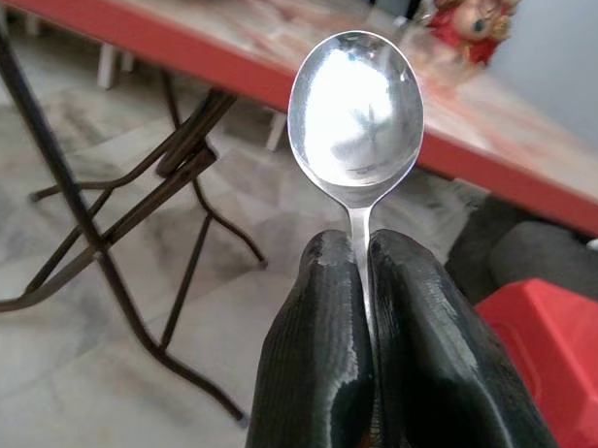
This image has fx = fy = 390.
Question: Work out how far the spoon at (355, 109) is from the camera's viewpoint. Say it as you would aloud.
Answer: Twelve centimetres.

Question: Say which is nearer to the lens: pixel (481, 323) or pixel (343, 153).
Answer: Pixel (481, 323).

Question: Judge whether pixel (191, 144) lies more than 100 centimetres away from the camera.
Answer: No.

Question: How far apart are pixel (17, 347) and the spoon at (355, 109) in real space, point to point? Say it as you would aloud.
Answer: Ninety-two centimetres.

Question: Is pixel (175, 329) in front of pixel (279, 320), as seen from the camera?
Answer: No.

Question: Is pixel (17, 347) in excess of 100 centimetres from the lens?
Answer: No.

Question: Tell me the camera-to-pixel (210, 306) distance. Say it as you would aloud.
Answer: One hundred one centimetres.

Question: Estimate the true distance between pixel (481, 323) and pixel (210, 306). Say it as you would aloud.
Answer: One hundred centimetres.

